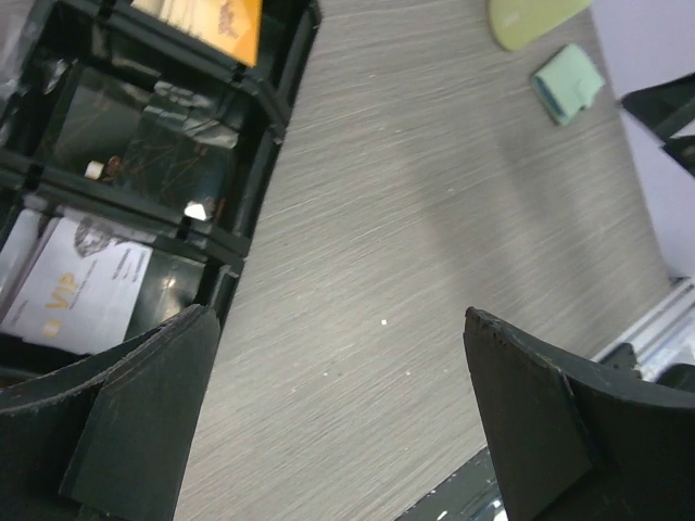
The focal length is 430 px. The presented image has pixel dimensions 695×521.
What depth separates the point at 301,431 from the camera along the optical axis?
395 millimetres

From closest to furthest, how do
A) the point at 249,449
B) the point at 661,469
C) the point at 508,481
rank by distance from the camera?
the point at 661,469
the point at 508,481
the point at 249,449

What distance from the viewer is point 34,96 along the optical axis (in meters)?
0.28

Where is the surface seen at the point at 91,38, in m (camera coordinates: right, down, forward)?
(-0.177, -0.155, 0.291)

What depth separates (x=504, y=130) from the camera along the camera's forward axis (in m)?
0.53

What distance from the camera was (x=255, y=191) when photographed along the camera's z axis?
1.116 feet

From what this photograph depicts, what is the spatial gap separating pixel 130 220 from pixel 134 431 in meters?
0.21

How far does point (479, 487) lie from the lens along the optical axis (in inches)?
18.98

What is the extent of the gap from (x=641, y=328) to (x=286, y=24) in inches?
25.44

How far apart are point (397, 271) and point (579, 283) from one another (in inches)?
11.64

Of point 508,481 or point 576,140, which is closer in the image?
point 508,481

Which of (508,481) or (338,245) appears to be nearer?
(508,481)

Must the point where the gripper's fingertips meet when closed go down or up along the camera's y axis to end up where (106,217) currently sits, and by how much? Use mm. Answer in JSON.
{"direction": "up", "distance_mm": 47}

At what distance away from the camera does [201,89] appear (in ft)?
1.07

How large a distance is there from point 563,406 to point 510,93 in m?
0.55

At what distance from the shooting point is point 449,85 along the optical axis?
0.50 metres

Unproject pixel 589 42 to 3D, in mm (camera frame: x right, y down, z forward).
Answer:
(356, -326, 624)

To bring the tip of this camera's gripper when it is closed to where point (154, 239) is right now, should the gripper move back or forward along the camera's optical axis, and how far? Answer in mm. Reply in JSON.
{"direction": "forward", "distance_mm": 162}

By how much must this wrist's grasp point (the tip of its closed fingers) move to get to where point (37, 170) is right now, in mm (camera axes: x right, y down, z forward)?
(-181, -73, 100)

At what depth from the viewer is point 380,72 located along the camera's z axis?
0.46 metres

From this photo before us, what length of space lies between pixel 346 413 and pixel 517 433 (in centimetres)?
33.2

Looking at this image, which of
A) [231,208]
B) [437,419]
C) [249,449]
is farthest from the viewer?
[437,419]

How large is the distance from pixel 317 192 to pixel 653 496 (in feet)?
1.23

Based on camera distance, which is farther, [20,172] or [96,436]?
[20,172]

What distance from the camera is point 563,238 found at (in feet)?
1.88

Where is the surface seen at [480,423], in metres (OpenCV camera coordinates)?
(0.152, 0.186, 0.490)

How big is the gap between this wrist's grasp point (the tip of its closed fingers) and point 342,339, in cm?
27.5
